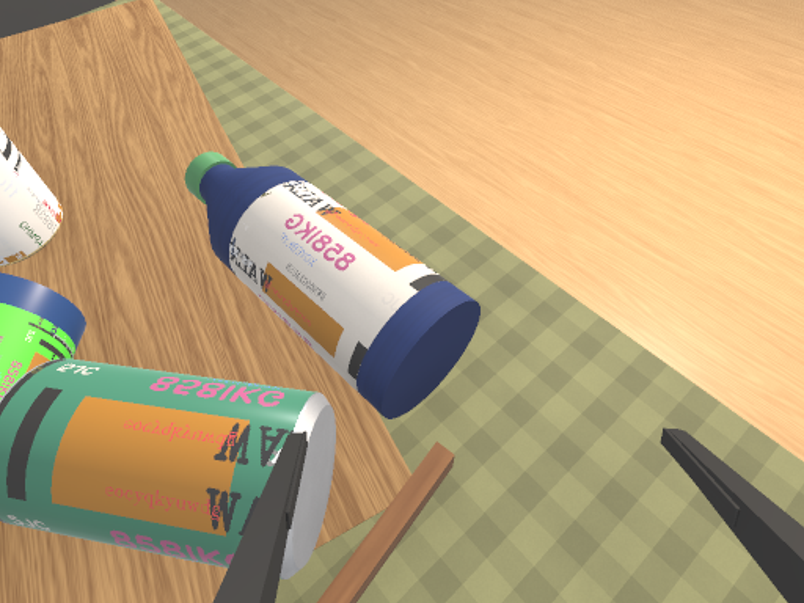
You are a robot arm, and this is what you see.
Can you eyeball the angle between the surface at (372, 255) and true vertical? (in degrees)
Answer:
75
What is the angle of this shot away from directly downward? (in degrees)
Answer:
34
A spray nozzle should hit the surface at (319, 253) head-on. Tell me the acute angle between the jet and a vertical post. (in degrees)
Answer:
14
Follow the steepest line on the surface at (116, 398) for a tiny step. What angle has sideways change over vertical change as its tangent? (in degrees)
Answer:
72
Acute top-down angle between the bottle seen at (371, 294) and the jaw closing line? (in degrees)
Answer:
46
